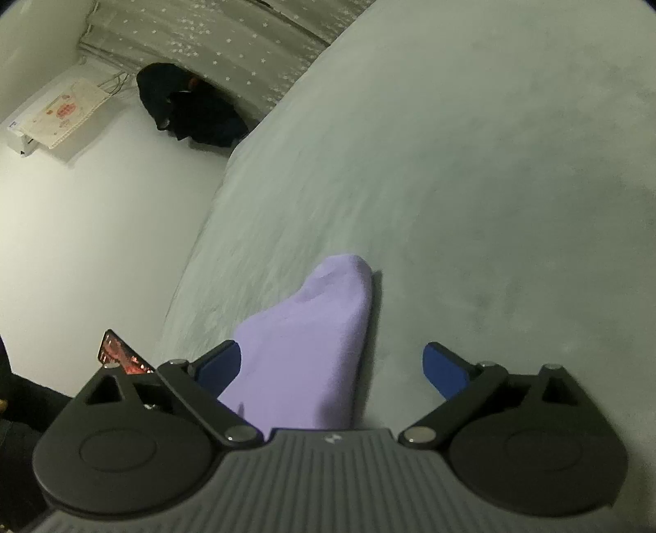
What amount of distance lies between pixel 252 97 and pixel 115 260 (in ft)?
5.502

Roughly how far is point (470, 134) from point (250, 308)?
395 mm

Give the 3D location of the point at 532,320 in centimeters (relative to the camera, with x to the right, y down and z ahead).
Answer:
(10.9, 2.7, 14.0)

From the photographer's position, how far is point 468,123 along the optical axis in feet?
0.800

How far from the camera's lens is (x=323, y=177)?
1.513 ft

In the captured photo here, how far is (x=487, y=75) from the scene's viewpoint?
0.793ft

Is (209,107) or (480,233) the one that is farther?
(209,107)

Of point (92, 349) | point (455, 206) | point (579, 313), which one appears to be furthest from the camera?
point (92, 349)

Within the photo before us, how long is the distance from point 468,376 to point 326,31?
243.1 cm

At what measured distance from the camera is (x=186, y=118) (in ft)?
6.690

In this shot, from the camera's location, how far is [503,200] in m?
0.186

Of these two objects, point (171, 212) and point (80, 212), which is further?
point (171, 212)

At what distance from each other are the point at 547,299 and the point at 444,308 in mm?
73

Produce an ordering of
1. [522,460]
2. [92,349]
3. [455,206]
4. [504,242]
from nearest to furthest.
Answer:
1. [522,460]
2. [504,242]
3. [455,206]
4. [92,349]

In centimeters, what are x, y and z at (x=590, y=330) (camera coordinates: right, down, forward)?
(12.8, 2.9, 11.0)

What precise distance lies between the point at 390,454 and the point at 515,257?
0.158 meters

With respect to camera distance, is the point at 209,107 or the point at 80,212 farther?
the point at 209,107

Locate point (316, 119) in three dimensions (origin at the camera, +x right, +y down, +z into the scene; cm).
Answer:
(-3.9, -36.1, 66.0)

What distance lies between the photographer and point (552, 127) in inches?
6.47

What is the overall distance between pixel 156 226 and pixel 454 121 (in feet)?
6.878

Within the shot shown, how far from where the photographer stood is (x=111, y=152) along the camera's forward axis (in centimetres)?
174.5

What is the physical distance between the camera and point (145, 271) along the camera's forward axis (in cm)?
172.6

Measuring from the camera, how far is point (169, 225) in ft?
6.334
